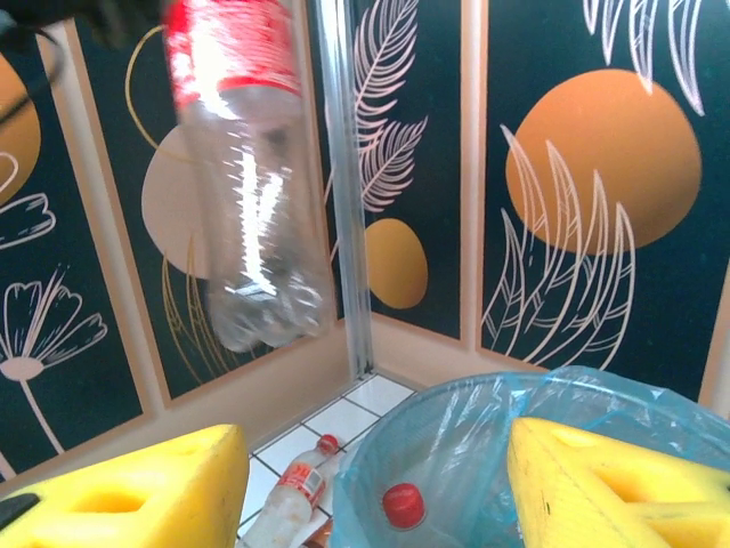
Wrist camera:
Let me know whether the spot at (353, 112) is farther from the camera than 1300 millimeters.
No.

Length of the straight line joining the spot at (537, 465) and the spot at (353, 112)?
807 millimeters.

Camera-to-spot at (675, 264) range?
535 millimeters.

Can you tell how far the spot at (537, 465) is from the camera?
77 millimeters.

